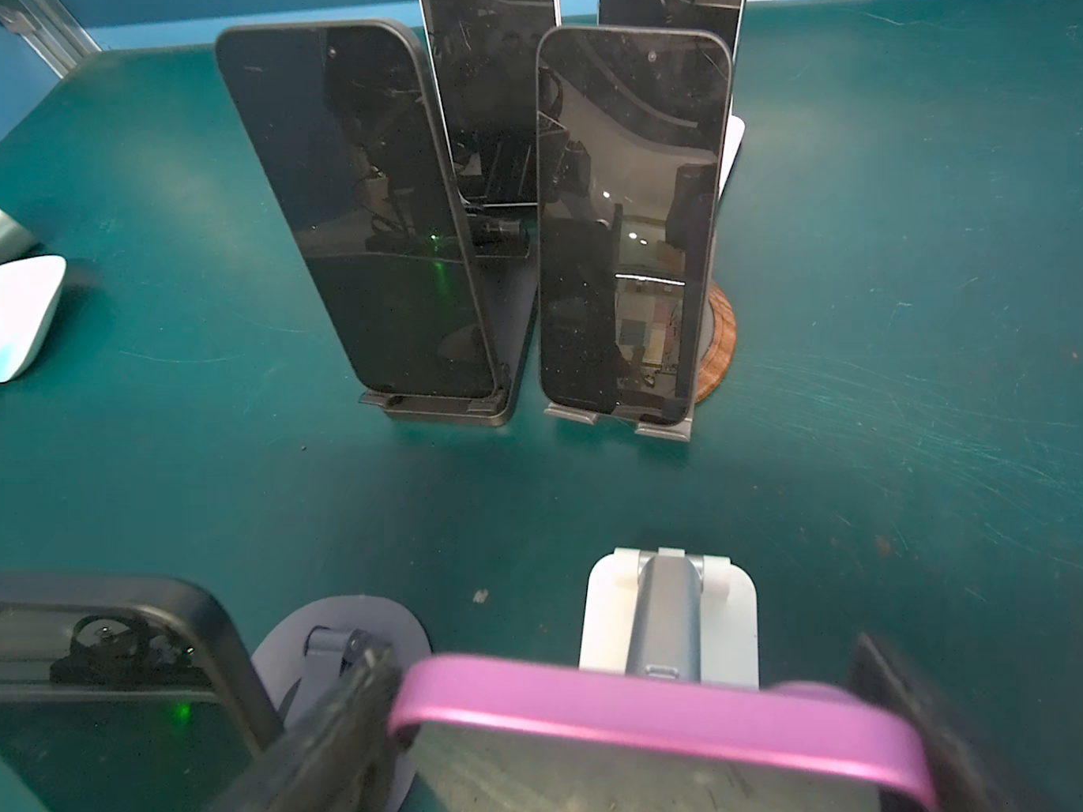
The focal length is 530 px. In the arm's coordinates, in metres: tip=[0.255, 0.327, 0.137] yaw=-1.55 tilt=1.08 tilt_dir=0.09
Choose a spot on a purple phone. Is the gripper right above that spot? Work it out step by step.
Purple phone: at (592, 772)
Spot straight below the gripper: (608, 671)
Error right in the picture: about 0.001 m
Error up in the picture: about -0.013 m
Picture right, in the arm's axes = (cos(yaw), sin(yaw)) = (cos(-1.55), sin(-1.55)) = (0.021, -1.000)
Picture up, in the arm's axes = (-sin(yaw), cos(yaw)) = (1.000, 0.021)
Move = error right * picture right + error up * picture up = 0.001 * (0.021, -1.000) + (-0.013) * (1.000, 0.021) = (-0.013, -0.001) m
New position = tip + move = (0.255, 0.327) + (-0.013, -0.001) = (0.242, 0.326) m
Distance to move = sqrt((-0.013)^2 + (-0.001)^2) = 0.013 m
Lined up (within 0.02 m)? 0.013 < 0.02, so yes
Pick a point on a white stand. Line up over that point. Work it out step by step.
White stand: at (730, 604)
Spot straight below the gripper: (608, 671)
Error right in the picture: about 0.034 m
Error up in the picture: about 0.035 m
Picture right, in the arm's axes = (cos(yaw), sin(yaw)) = (cos(-1.55), sin(-1.55)) = (0.021, -1.000)
Picture up, in the arm's axes = (-sin(yaw), cos(yaw)) = (1.000, 0.021)
Move = error right * picture right + error up * picture up = 0.034 * (0.021, -1.000) + 0.035 * (1.000, 0.021) = (0.036, -0.033) m
New position = tip + move = (0.255, 0.327) + (0.036, -0.033) = (0.291, 0.294) m
Distance to move = sqrt(0.036^2 + (-0.033)^2) = 0.049 m
Lined up before the move (within 0.02 m)? 0.049 >= 0.02, so no
